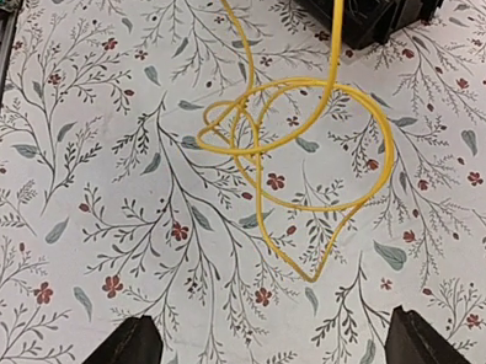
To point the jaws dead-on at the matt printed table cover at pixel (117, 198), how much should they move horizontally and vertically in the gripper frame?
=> 0.132 m left, 0.126 m down
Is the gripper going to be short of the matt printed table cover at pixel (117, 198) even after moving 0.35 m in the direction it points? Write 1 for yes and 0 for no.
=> 0
